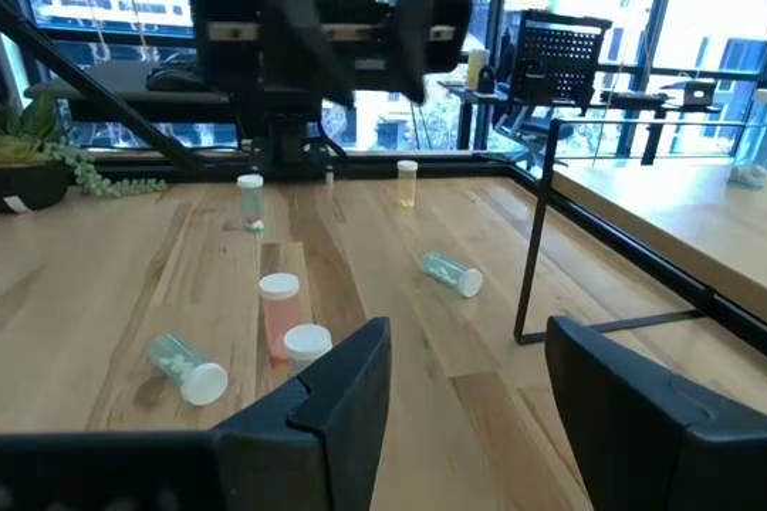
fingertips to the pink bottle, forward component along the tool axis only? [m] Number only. 0.191
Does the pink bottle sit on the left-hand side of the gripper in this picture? yes
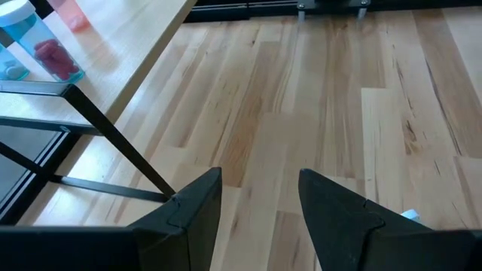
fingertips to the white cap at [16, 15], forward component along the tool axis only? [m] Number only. 0.091
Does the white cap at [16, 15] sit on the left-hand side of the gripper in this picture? yes
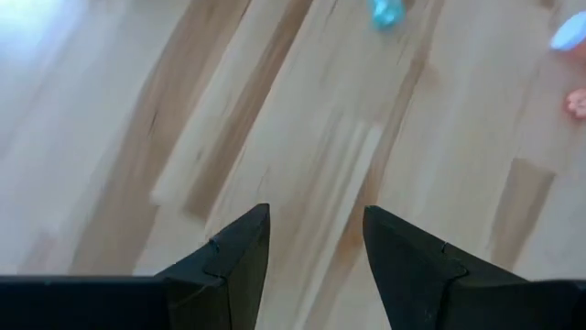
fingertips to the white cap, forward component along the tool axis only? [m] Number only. 0.139
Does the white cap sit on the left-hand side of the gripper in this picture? no
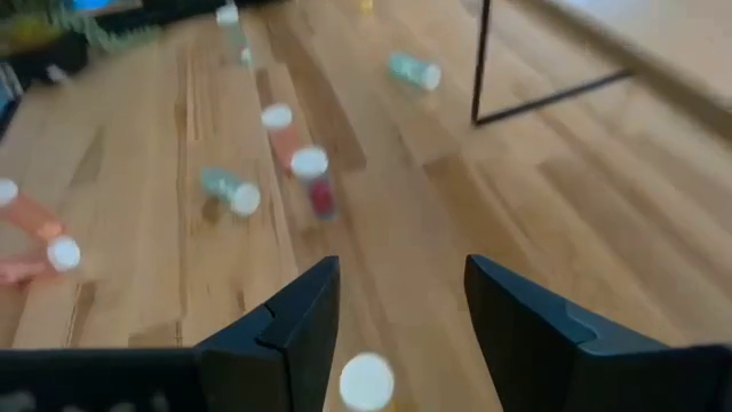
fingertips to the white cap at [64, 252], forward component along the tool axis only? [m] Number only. 0.181
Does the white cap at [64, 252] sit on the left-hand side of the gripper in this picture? yes
